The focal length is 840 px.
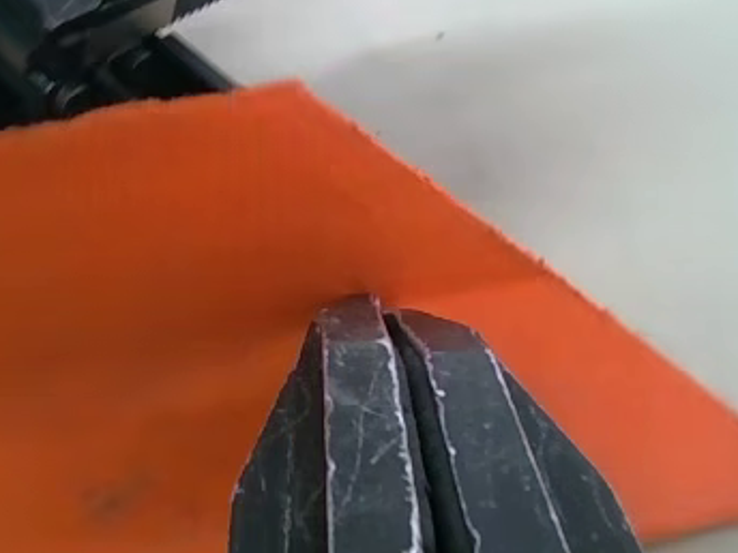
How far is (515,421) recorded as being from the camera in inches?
2.85

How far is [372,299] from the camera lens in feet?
0.334

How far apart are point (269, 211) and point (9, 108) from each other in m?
0.054

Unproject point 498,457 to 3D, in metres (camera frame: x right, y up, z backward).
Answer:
(0.010, -0.014, -0.068)

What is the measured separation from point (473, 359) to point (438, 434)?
11 millimetres

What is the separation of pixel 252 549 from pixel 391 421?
0.016 meters

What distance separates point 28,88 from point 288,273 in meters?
0.051

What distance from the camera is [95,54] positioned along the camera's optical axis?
0.418 ft

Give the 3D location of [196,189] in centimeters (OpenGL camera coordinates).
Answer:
(-2.1, 1.1, -10.3)

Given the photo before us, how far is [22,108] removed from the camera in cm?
12.6

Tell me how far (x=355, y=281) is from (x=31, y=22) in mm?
59

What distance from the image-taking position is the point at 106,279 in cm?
10.7

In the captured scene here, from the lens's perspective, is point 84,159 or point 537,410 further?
point 84,159

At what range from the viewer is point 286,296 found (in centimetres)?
10.7

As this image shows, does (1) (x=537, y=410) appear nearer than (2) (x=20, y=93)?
Yes

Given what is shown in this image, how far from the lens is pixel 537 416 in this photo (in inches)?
2.88

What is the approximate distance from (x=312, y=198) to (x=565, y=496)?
5.1cm

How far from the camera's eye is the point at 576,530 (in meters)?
0.064

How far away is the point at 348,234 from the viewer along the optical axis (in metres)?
0.105

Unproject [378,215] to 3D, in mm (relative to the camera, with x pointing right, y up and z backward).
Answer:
(1, 8, -106)
